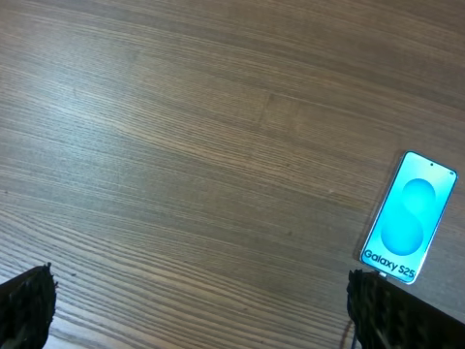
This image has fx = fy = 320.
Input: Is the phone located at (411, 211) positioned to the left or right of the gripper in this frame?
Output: The phone located at (411, 211)? right.
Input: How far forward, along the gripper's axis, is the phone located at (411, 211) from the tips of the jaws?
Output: Roughly 9.7 inches ahead of the tips.
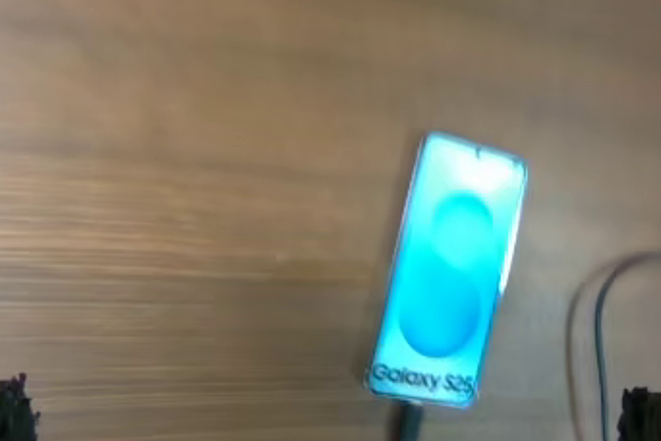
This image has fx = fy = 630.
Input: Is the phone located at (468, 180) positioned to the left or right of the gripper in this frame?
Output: The phone located at (468, 180)? right.
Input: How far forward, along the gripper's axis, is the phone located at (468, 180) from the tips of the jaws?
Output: Roughly 9.8 inches ahead of the tips.
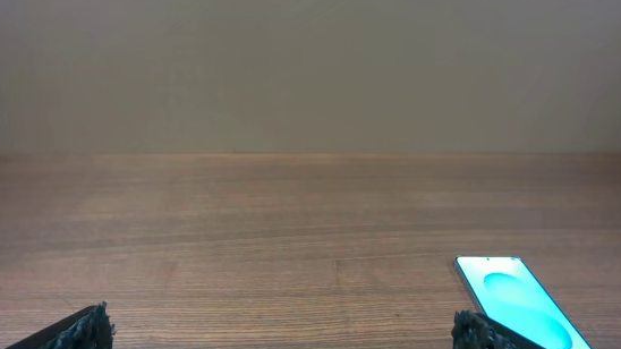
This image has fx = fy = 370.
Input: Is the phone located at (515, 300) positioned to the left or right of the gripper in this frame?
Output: The phone located at (515, 300)? right.
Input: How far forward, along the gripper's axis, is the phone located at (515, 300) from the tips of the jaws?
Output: Roughly 7.5 inches ahead of the tips.
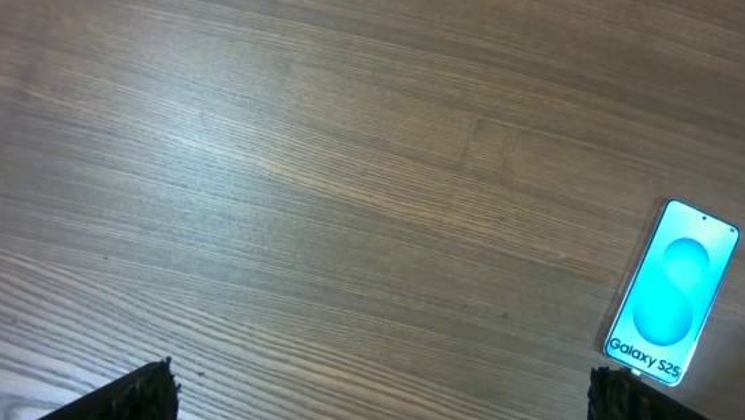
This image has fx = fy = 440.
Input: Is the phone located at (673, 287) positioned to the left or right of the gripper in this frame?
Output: The phone located at (673, 287)? right.
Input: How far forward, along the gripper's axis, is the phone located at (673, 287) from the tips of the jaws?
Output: Roughly 9.6 inches ahead of the tips.
